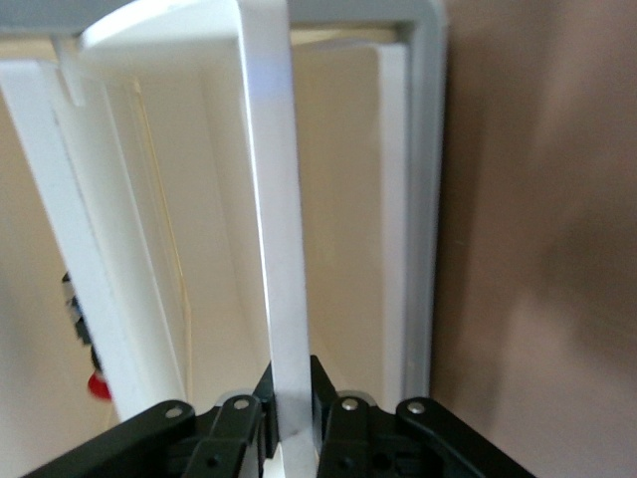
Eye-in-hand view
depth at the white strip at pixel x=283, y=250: 11 centimetres.
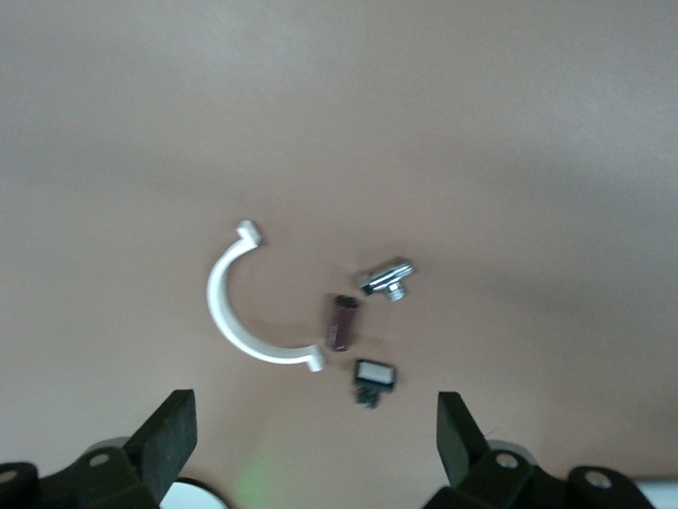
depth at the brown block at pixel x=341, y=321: 48 centimetres.
